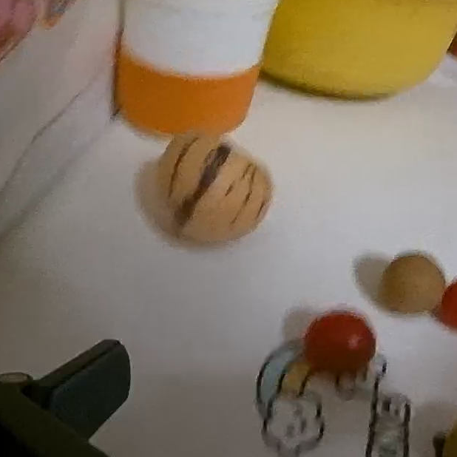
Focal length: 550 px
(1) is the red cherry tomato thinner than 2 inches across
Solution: Yes
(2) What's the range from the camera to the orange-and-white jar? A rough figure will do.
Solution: 10 inches
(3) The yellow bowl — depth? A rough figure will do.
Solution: 13 inches
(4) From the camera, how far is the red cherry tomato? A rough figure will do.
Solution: 7 inches
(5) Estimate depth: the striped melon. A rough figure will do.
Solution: 8 inches
